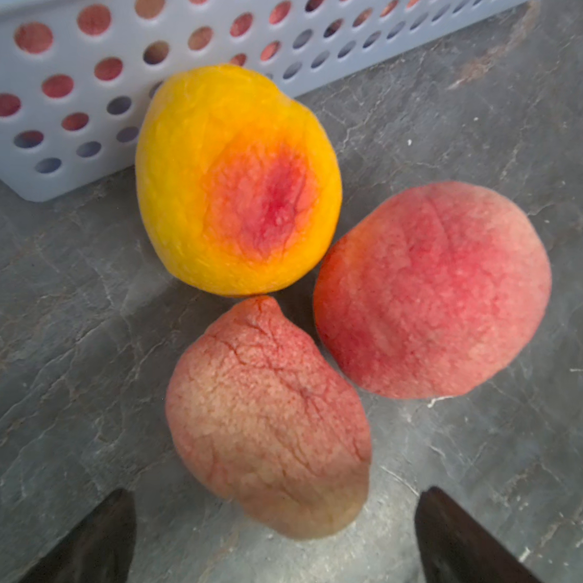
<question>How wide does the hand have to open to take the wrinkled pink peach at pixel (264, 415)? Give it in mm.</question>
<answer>46 mm</answer>
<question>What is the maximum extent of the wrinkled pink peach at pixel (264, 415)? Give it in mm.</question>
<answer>66 mm</answer>
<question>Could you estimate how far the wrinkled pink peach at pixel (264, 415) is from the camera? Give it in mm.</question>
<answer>91 mm</answer>
